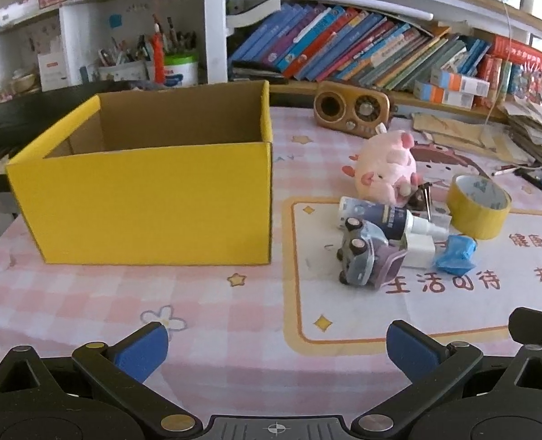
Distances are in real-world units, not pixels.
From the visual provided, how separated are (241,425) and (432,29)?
2.842 ft

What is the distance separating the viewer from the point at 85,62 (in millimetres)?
747

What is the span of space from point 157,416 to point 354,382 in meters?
0.19

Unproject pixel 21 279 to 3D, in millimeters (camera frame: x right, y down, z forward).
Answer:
(-254, 55, 271)

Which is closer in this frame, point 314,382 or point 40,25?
point 314,382

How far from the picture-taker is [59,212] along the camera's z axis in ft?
0.83

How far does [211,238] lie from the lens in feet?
0.91

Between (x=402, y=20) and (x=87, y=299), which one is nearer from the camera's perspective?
(x=87, y=299)

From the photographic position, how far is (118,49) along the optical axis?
0.78 m

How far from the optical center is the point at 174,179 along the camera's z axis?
0.793ft

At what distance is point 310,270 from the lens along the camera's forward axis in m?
0.29

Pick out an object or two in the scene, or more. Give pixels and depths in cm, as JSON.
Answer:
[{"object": "yellow box", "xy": [151, 198], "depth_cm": 25.0}, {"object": "counter", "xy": [96, 292], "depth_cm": 26.4}]

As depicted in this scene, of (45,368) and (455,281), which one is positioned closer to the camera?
(45,368)

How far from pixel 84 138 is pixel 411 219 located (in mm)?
385

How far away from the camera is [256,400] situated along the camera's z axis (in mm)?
220

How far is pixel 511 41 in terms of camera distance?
615 millimetres

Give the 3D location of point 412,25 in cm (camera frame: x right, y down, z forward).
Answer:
(31.5, -44.7, 62.3)

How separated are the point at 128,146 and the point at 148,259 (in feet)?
0.72
